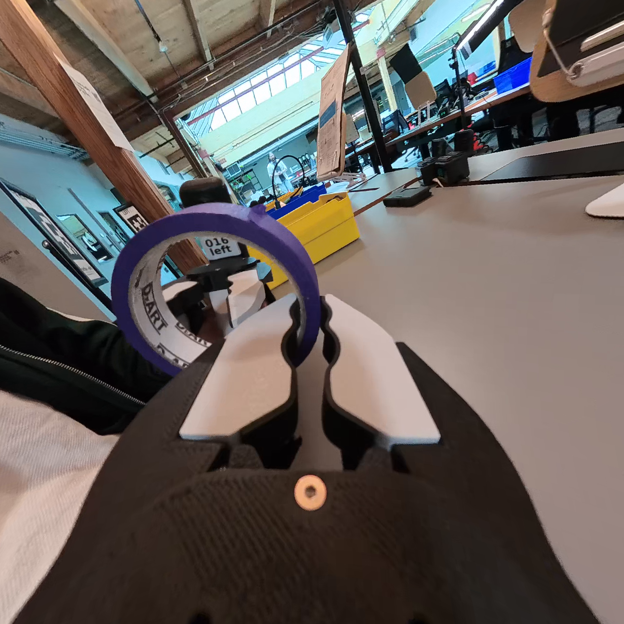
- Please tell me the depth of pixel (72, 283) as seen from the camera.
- Maybe 3.24 meters.
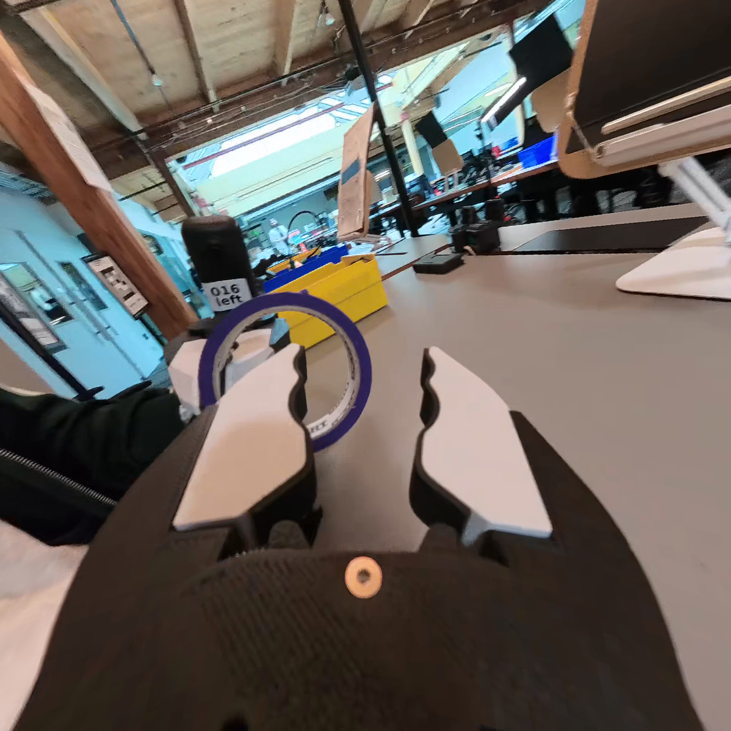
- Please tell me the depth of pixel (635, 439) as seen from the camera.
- Maybe 0.19 meters.
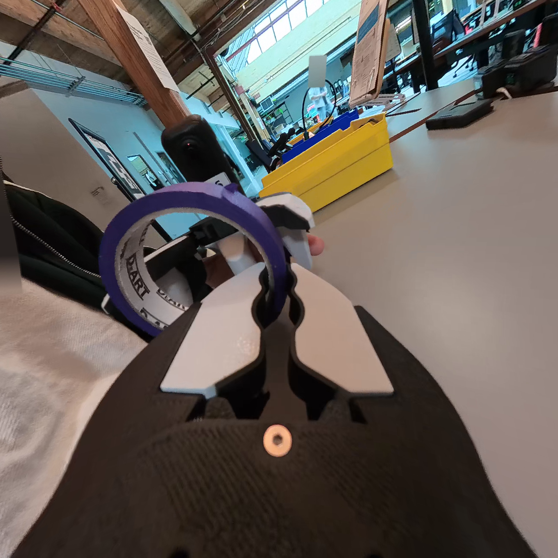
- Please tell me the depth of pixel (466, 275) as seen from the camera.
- Maybe 0.20 meters.
